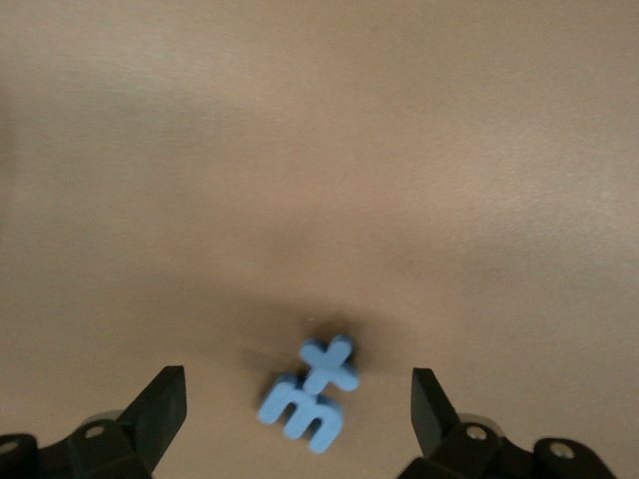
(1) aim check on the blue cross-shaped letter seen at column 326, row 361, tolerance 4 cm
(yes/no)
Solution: Yes.
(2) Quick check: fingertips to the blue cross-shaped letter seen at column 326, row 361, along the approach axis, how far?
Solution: About 0.006 m along the axis.
